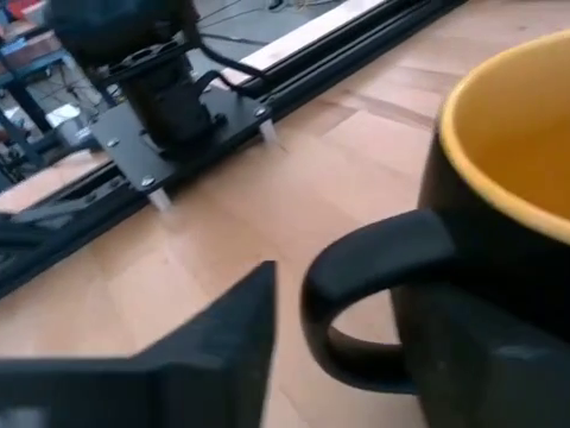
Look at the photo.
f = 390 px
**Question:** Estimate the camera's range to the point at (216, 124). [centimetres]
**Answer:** 32.3 centimetres

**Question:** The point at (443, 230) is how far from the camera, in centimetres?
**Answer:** 8.4 centimetres

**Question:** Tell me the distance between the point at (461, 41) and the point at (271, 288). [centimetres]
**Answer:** 37.3 centimetres

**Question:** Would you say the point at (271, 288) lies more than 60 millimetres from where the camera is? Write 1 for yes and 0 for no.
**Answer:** 1

